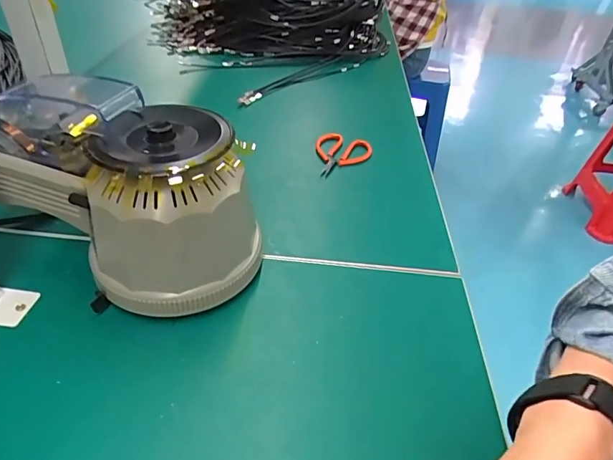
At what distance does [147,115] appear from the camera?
15.06 inches

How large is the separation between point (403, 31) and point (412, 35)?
33mm

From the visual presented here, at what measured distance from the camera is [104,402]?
12.89 inches

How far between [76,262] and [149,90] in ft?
1.878

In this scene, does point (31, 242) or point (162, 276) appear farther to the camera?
point (31, 242)

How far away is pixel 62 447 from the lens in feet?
0.989

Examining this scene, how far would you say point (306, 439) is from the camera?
0.325m

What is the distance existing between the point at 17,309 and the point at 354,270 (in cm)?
31.9

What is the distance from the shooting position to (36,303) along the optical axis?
1.290 feet

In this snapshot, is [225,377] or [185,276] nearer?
[225,377]

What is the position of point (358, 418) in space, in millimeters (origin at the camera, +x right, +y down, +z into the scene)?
(41, 148, 339)

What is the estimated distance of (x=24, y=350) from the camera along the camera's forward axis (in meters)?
0.357

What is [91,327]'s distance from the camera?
1.222 feet

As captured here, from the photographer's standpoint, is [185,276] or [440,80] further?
[440,80]

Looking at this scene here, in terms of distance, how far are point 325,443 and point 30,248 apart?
1.169ft

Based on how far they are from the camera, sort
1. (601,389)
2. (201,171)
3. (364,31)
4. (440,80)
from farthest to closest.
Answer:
(440,80) → (364,31) → (201,171) → (601,389)

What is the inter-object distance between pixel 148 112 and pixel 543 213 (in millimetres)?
2067

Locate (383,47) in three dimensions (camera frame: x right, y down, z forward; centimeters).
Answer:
(18.7, -44.2, 104.1)

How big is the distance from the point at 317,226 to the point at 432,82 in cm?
136.0

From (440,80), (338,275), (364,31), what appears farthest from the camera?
(440,80)

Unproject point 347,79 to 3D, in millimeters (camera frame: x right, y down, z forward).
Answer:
(89, -325, 926)

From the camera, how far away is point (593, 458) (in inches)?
8.69

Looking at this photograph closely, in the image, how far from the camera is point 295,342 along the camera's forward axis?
379 mm
